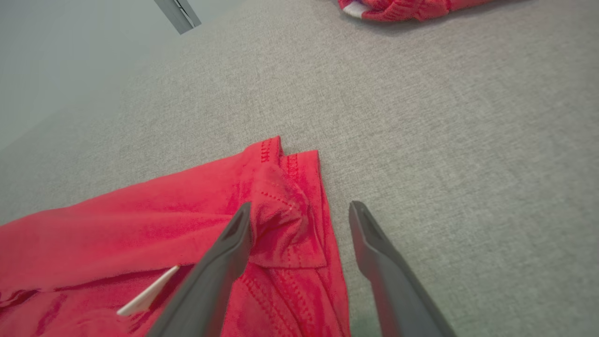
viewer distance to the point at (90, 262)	135 millimetres
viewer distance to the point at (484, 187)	102 millimetres
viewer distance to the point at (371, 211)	112 millimetres
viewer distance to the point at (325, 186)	124 millimetres
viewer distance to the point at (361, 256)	86 millimetres
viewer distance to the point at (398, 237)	104 millimetres
